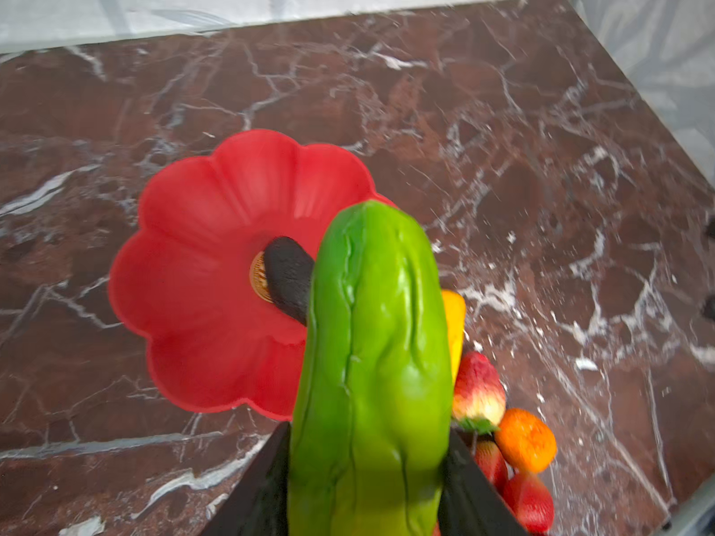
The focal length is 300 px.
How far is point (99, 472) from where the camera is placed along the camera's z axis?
243 millimetres

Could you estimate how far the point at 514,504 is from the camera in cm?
22.3

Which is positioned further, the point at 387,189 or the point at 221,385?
the point at 387,189

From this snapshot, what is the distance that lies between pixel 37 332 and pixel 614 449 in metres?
0.564

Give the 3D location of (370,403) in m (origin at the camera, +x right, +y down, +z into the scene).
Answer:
(0.003, 0.030, 0.072)

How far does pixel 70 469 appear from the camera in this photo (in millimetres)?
240

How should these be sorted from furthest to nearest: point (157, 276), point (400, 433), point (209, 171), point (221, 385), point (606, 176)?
point (606, 176)
point (209, 171)
point (157, 276)
point (221, 385)
point (400, 433)

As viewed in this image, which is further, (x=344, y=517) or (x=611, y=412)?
(x=611, y=412)

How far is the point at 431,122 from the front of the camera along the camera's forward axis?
419 millimetres

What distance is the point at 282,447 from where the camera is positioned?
3.24 inches

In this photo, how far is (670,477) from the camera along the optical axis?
0.312 m

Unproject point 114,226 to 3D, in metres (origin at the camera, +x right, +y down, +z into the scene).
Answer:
(-0.242, -0.038, 0.305)

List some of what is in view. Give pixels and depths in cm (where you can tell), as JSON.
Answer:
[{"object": "gold emblem", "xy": [258, 278]}, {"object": "green-yellow cucumber", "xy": [372, 371], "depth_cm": 7.2}]

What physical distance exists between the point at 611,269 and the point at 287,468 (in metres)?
0.471

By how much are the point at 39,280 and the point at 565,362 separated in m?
0.534

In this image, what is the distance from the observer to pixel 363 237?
0.254 feet

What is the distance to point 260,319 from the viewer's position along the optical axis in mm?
295

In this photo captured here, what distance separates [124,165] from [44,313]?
6.00 inches
